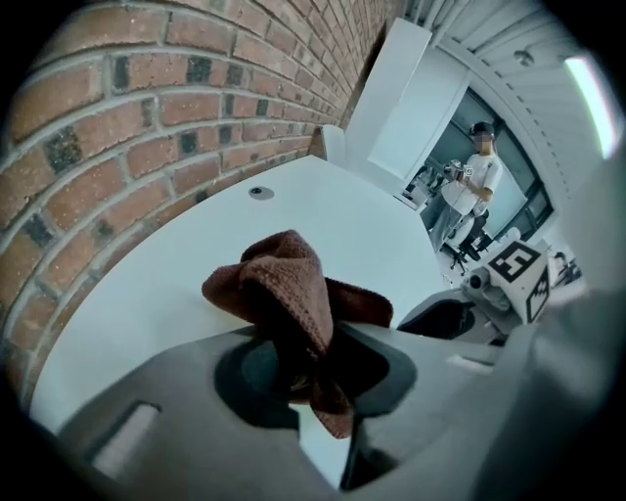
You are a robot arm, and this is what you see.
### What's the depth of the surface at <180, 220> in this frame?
~8.1 inches

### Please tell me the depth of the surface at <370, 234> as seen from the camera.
~14.0 inches

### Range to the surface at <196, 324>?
~5.1 inches

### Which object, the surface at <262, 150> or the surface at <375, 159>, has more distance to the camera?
The surface at <375, 159>

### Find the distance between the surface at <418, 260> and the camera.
~14.0 inches

